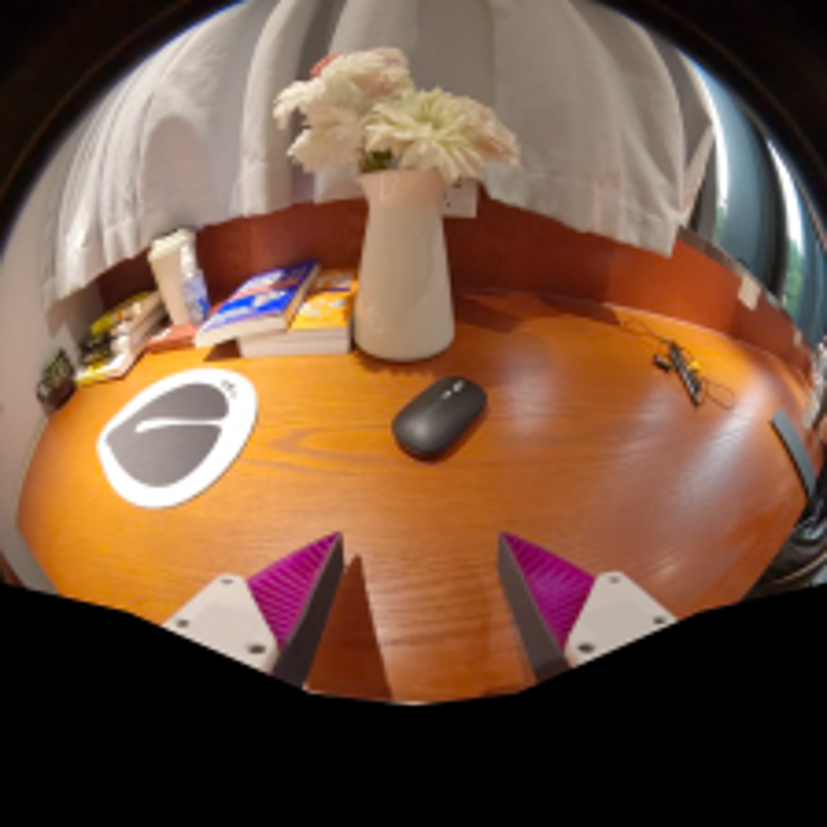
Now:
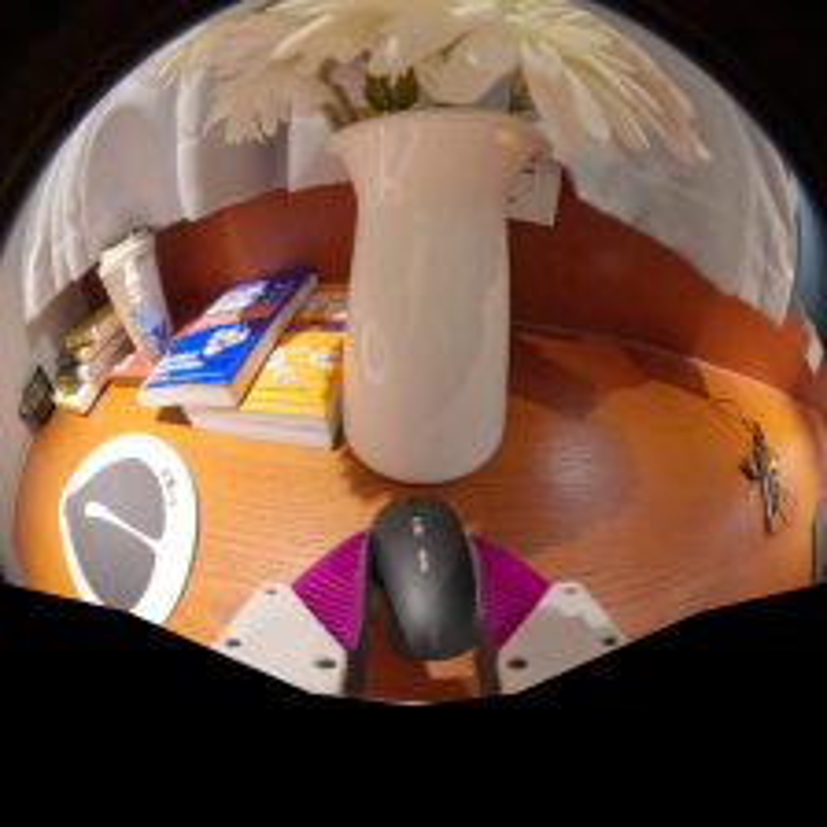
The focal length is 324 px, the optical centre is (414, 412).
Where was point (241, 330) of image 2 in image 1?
[279, 291]
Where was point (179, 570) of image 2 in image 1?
[243, 430]
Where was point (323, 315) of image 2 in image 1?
[330, 285]
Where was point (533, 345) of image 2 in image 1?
[473, 299]
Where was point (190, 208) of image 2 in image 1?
[259, 206]
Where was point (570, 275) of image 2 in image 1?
[494, 251]
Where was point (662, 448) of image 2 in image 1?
[572, 346]
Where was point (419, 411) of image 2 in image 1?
[403, 308]
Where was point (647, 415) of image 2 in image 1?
[559, 330]
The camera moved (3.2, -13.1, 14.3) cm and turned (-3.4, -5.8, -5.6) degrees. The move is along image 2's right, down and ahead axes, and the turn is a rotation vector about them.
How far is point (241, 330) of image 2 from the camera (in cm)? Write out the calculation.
Match in image 1: (279, 291)
Lens distortion: too large to triangulate
Depth by eye ≈ 26.7 cm
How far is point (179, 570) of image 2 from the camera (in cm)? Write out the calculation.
Match in image 1: (243, 430)
Lens distortion: too large to triangulate
Depth by eye ≈ 16.5 cm
